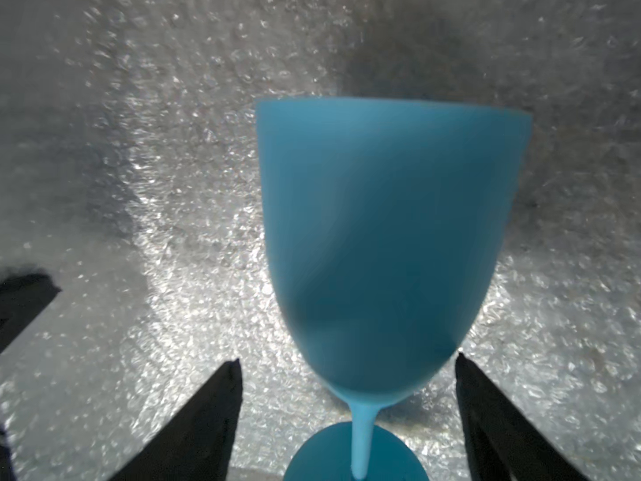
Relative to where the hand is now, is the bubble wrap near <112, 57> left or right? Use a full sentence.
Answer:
For alignment with the bubble wrap near <112, 57>, the direction of travel is left.
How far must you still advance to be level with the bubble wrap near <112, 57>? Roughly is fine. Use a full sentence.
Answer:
The axial distance from the jaws to the bubble wrap near <112, 57> is 0.13m.
